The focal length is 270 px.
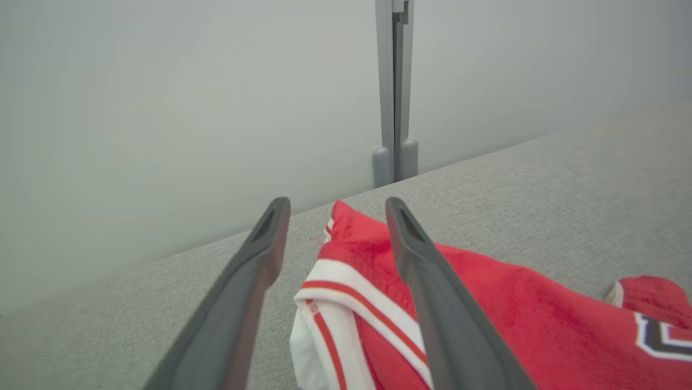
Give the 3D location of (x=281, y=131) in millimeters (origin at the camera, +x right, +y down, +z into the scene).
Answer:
(-119, -103, 486)

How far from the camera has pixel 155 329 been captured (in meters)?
0.20

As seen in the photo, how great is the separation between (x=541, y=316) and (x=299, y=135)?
0.44 meters

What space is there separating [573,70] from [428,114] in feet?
1.12

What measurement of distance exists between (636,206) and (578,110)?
56.6cm

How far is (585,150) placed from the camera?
11.37 inches

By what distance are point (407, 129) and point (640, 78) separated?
615 mm

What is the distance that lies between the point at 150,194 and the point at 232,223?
0.17 m

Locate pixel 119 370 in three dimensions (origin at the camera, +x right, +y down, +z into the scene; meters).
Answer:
(-0.158, 0.128, 0.175)

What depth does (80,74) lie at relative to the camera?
0.36 metres

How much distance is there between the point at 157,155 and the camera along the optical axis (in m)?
0.46

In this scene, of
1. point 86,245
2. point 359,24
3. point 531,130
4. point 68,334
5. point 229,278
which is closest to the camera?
point 229,278

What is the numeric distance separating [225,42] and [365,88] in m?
0.23

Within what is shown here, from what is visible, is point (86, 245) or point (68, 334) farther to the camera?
point (86, 245)

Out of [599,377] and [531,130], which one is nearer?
[599,377]

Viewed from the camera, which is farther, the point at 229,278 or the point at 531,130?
the point at 531,130

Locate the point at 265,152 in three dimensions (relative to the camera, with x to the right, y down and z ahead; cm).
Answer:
(-15.3, -6.7, 50.4)

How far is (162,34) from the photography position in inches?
13.96

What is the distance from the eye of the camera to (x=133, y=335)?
195mm

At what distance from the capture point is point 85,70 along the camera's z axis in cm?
35.4

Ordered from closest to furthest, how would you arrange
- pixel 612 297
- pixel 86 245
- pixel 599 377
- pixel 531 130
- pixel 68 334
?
pixel 599 377
pixel 612 297
pixel 68 334
pixel 86 245
pixel 531 130

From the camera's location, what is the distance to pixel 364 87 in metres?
0.47

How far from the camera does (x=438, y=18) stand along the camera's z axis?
432 millimetres
